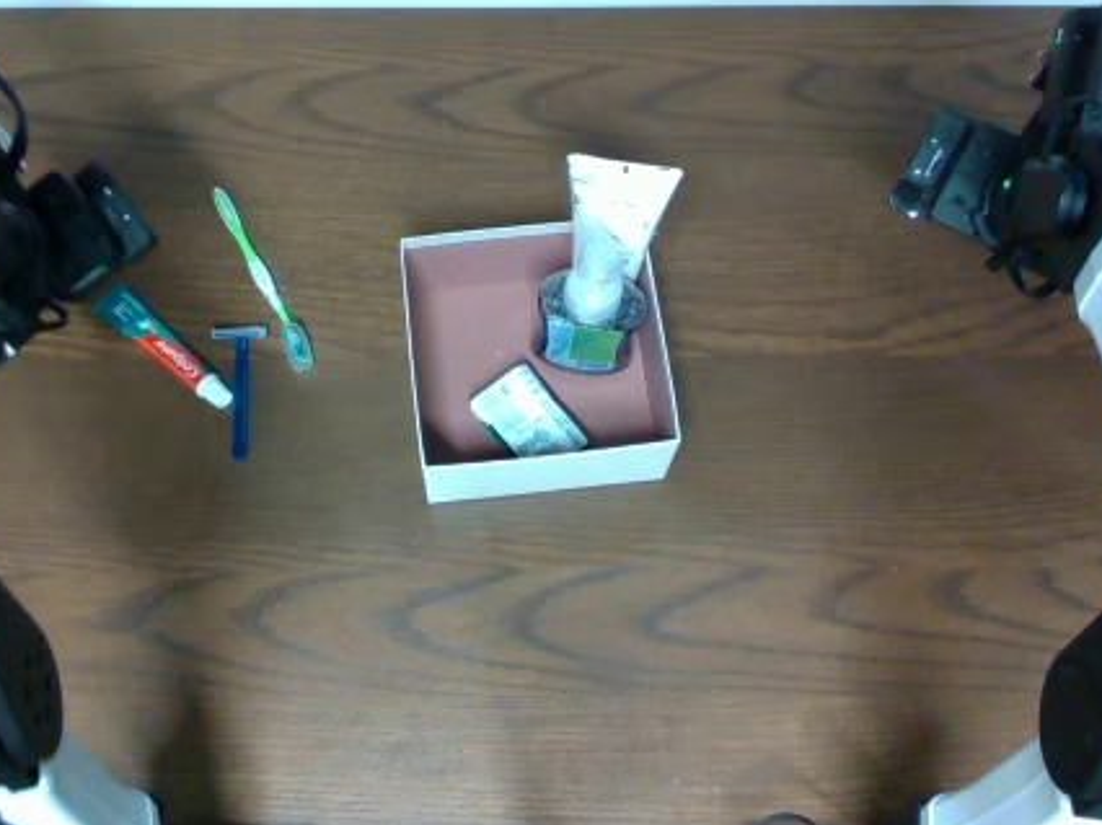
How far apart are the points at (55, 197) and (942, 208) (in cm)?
55.2
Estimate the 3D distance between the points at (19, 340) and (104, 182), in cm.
12.2
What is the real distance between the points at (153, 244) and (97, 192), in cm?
5.2
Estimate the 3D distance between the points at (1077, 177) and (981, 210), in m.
0.165
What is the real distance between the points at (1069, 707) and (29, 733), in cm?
43.2
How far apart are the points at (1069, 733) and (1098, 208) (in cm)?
24.0
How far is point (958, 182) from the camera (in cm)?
72.9
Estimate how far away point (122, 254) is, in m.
0.751
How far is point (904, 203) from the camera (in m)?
0.760
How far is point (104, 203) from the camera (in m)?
0.753
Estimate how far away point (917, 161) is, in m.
0.749
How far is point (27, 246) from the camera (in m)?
0.683
